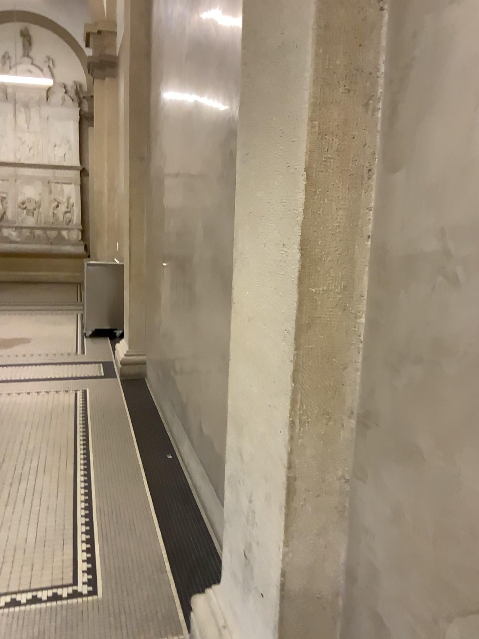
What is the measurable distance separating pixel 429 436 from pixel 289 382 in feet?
1.15

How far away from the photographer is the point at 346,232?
1.22 metres

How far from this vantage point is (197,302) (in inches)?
117

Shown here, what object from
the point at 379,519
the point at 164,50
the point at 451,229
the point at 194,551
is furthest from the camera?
the point at 164,50

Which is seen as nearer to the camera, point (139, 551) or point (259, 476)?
point (259, 476)

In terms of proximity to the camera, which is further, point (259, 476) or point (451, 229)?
point (259, 476)

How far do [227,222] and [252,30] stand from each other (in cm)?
95

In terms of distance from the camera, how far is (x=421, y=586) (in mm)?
1055

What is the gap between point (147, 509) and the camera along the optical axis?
2873mm

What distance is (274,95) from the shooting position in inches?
52.0

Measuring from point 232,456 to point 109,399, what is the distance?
125 inches

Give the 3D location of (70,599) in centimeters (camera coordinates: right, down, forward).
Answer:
(-69, 114, 216)

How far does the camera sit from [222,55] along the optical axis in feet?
7.76

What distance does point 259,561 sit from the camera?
146 cm

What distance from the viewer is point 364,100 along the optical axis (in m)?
1.18

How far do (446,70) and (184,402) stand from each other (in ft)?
9.01

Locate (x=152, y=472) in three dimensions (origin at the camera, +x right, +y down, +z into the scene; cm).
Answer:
(-55, 96, 331)

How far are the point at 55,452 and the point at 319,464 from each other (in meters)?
2.71

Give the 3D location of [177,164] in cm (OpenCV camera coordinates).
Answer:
(-43, -104, 363)

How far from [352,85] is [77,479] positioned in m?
2.78

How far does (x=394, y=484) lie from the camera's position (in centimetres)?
114

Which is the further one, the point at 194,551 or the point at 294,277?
the point at 194,551

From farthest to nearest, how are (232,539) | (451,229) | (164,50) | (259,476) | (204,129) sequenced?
1. (164,50)
2. (204,129)
3. (232,539)
4. (259,476)
5. (451,229)
